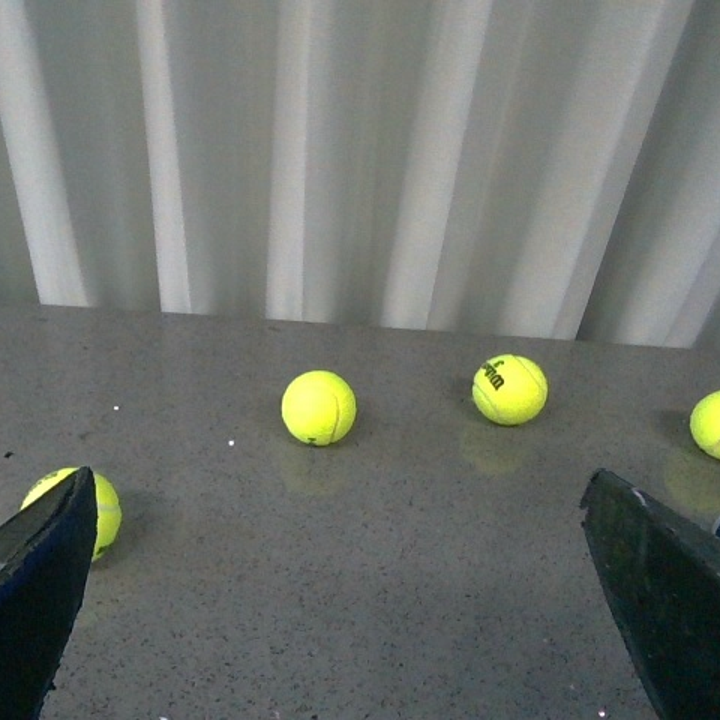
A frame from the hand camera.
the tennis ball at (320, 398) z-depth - 52.3 centimetres.
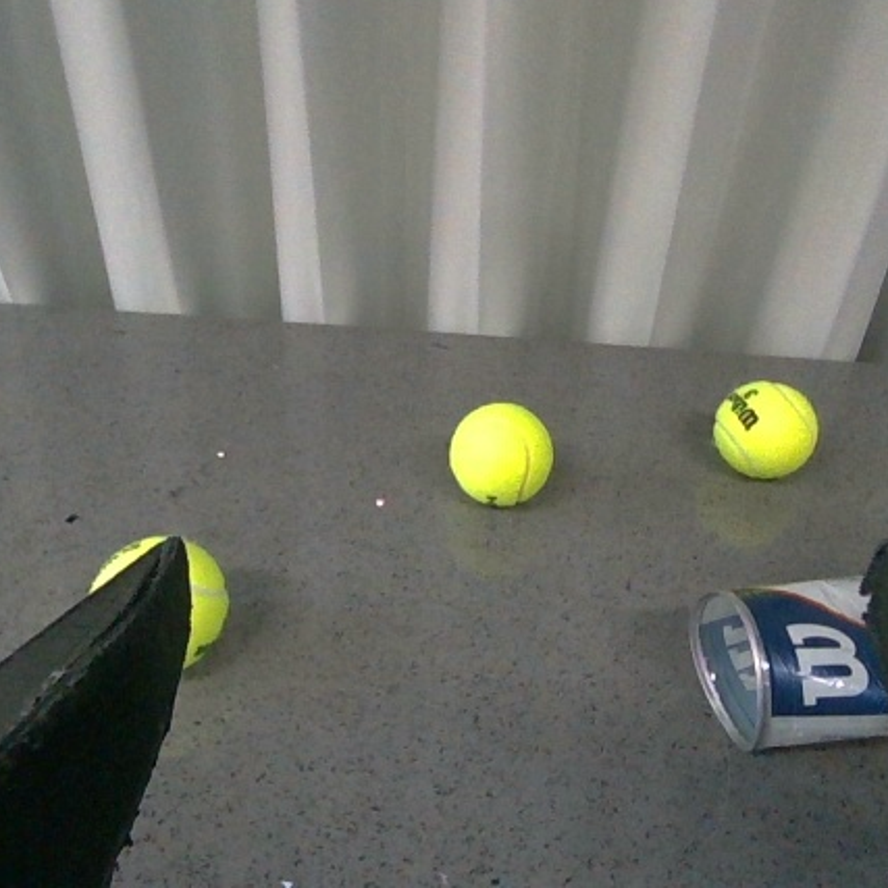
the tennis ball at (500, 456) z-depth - 52.3 centimetres.
